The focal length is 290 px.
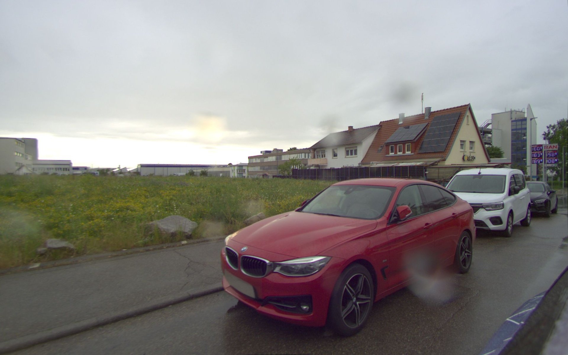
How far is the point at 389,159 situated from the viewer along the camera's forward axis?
35.7 metres

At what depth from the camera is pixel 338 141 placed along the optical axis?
146 ft

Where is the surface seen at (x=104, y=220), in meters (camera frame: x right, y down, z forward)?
(-3.97, 1.02, 6.66)

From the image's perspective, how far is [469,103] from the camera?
105 ft

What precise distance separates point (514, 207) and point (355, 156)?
113ft

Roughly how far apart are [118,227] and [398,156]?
35.1m

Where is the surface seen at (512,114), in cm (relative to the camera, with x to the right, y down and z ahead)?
(6304, -1542, 7961)

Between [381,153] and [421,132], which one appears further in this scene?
[381,153]

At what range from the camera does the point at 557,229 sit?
332 inches

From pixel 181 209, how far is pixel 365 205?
19.1 ft

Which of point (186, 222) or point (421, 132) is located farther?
point (421, 132)

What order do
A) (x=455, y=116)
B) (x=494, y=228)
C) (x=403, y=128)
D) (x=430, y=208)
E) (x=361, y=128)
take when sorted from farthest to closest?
(x=361, y=128), (x=403, y=128), (x=455, y=116), (x=494, y=228), (x=430, y=208)

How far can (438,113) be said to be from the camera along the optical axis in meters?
34.5

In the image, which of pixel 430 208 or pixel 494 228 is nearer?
pixel 430 208

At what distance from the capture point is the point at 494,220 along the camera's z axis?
7269 millimetres

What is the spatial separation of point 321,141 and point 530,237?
43498 mm

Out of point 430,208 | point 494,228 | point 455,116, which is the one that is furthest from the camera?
point 455,116

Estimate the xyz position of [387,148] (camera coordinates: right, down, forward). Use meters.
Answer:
(13.72, -3.12, 37.63)

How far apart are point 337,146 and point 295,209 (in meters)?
41.5

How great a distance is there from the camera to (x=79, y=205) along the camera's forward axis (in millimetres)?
9981

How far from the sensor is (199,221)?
6960 mm

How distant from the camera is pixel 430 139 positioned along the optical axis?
3295cm

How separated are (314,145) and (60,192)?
40.6 metres
